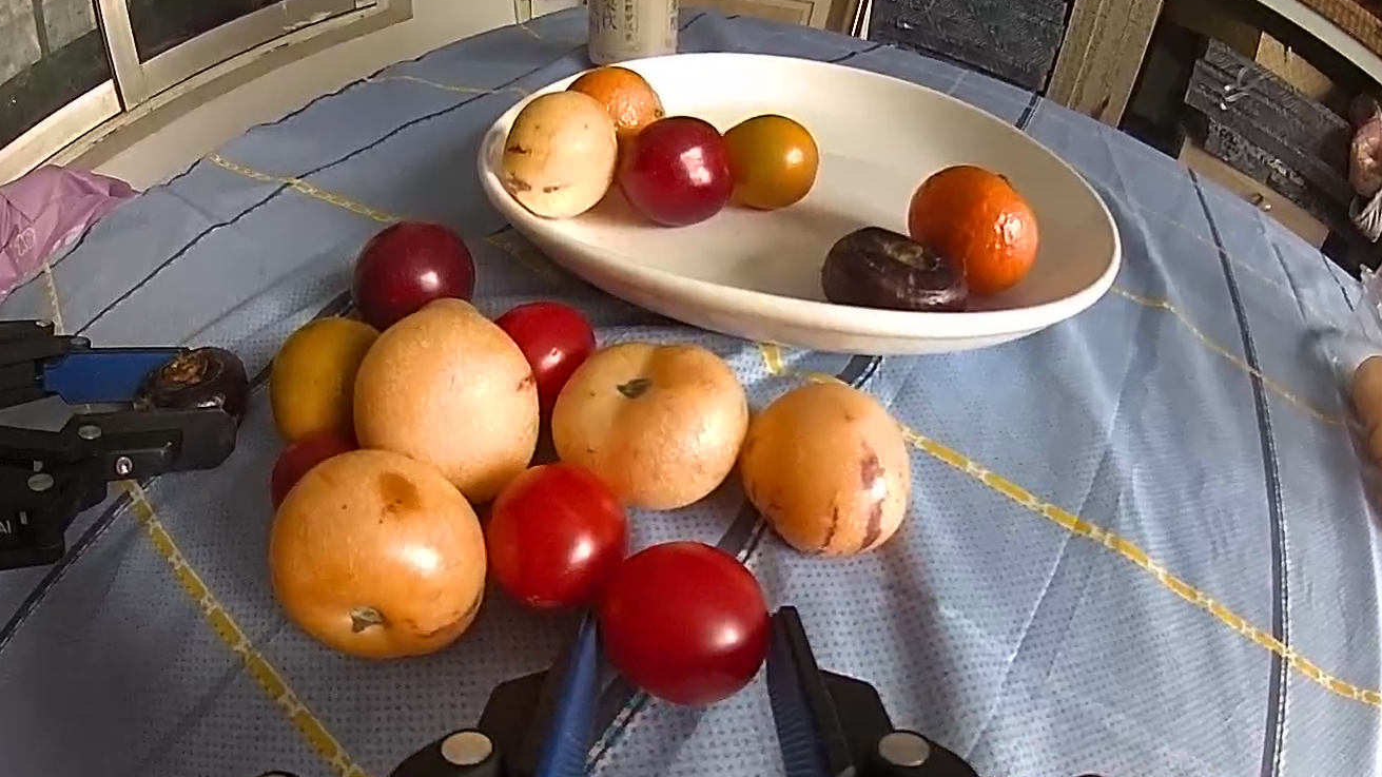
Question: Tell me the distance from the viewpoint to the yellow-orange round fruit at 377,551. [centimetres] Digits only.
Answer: 10.3

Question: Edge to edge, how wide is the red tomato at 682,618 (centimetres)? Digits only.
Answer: 3.1

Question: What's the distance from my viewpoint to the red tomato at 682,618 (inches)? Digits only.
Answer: 4.3

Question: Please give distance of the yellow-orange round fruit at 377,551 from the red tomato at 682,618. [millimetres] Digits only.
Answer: 54

